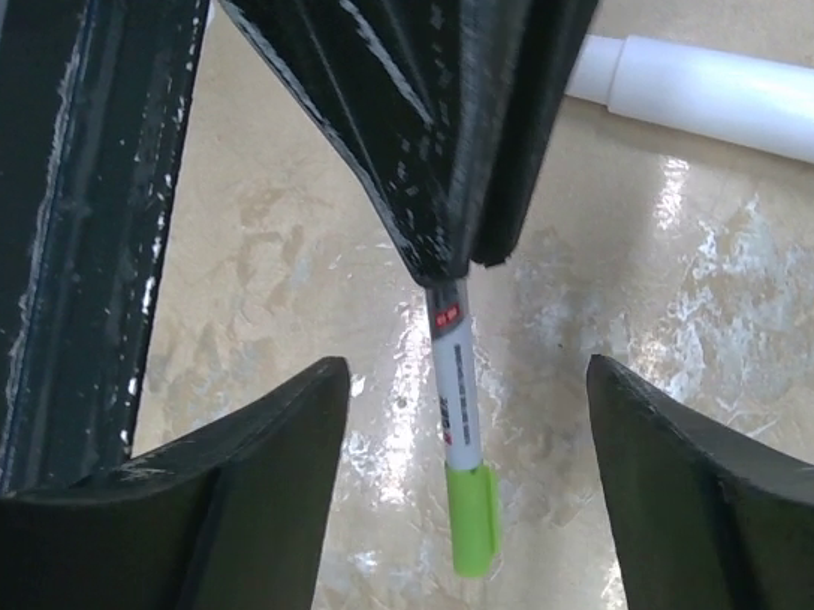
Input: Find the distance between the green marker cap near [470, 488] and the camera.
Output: 156 mm
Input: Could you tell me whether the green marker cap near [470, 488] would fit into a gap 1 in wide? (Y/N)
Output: Y
